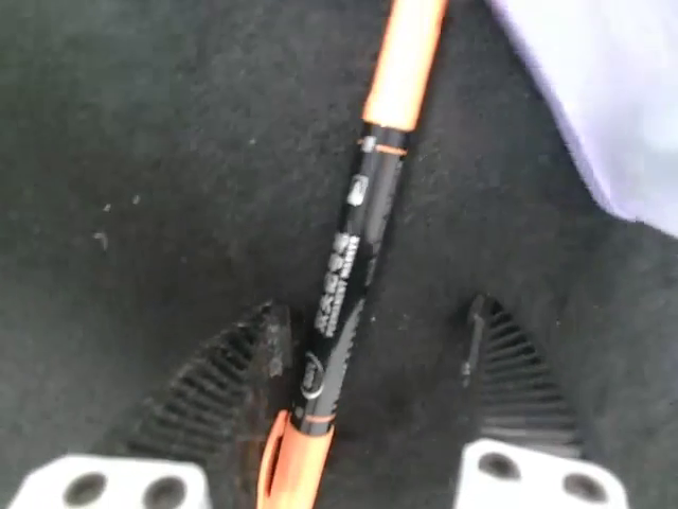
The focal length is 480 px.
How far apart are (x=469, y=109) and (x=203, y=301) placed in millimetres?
81

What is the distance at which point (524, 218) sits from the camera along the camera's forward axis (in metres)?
0.119

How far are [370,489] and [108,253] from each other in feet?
0.330

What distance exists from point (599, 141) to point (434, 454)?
0.316 feet

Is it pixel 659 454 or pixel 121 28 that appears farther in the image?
pixel 659 454

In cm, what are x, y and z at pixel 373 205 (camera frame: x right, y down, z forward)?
(0.6, -1.2, 11.1)

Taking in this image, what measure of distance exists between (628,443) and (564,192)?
0.082 m

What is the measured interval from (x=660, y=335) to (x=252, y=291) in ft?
0.362

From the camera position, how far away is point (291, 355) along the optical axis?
0.123 meters

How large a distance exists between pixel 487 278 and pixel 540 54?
0.054 meters

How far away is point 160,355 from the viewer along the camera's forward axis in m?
0.128

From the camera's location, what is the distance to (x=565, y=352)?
13.1 centimetres

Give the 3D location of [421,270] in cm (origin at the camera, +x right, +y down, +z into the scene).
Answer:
(1.9, 0.4, 12.3)

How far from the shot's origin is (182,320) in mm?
123

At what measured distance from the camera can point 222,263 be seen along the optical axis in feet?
0.393

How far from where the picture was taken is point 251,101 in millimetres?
106

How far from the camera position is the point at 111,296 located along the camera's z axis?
4.81 inches

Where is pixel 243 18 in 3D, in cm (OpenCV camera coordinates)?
(-2.2, -5.0, 10.1)

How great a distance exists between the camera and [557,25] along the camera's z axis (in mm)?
106
